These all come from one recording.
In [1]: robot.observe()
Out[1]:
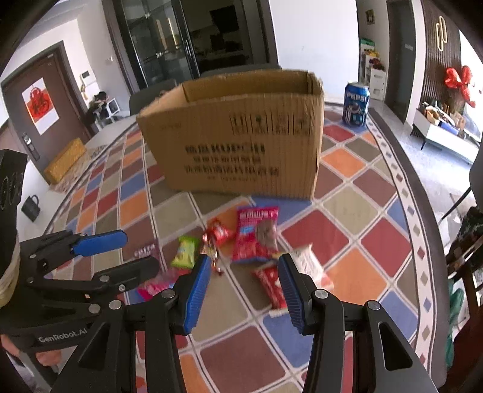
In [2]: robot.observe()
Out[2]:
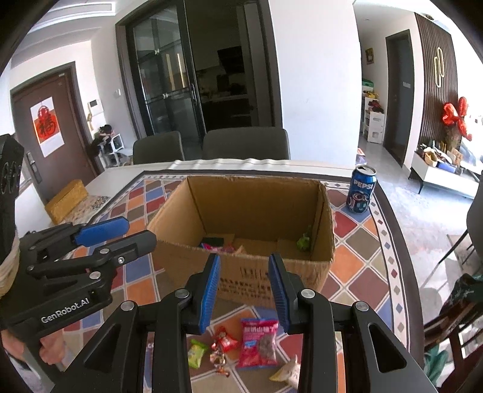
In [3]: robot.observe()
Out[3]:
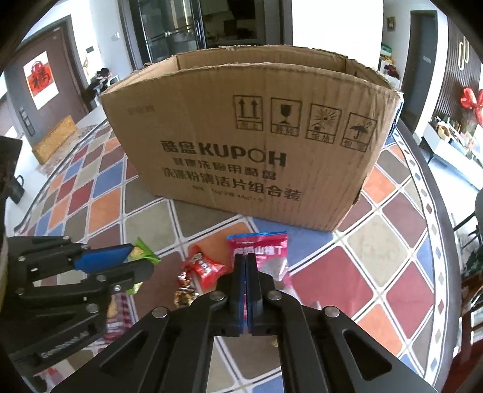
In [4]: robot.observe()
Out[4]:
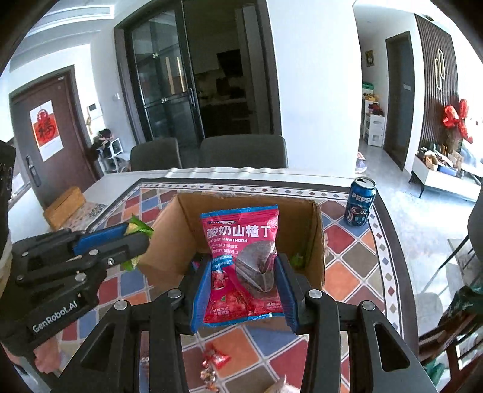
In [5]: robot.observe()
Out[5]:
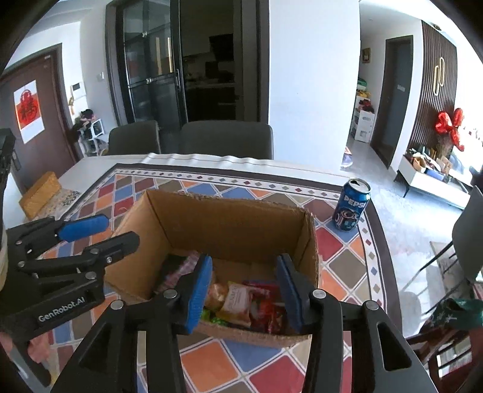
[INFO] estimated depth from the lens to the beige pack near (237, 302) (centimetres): 23.1
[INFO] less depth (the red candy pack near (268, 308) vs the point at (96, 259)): point at (96, 259)
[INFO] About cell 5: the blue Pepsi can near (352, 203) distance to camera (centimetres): 32.3
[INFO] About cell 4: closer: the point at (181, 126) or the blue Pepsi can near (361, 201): blue Pepsi can near (361, 201)
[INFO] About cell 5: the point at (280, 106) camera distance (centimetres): 112.3
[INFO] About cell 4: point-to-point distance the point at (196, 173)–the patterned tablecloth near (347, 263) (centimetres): 62.3
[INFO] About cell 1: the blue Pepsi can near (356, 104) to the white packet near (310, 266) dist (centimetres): 37.7
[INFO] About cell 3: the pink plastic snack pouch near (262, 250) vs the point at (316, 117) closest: point at (316, 117)
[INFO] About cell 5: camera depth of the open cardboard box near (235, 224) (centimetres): 25.1
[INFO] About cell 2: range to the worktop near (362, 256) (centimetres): 30.6
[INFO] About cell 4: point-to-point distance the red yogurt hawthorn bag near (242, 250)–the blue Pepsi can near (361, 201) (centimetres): 34.0
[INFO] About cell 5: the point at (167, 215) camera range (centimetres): 27.2
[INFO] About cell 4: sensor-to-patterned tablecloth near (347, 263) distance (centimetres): 31.8
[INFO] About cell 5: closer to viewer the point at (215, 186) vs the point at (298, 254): point at (298, 254)
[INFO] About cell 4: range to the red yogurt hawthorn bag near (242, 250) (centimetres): 11.9
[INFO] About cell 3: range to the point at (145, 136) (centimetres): 13.6
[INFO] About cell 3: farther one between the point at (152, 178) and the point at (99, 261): point at (152, 178)
